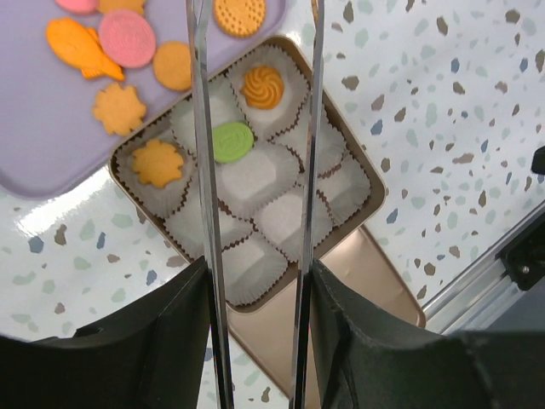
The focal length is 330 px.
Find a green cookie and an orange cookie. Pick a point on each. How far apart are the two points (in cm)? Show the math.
Green cookie: pixel (233, 136), depth: about 30.1 cm
Orange cookie: pixel (239, 17), depth: about 29.9 cm
Offset across the image: about 10.9 cm
Depth offset = 30.1 - 29.9 = 0.2 cm
Total distance = sqrt(offset across the image^2 + depth offset^2) = sqrt(10.9^2 + 0.2^2) = 10.9 cm
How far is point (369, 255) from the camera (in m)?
0.38
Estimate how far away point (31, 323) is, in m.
0.30
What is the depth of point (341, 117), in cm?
29.1
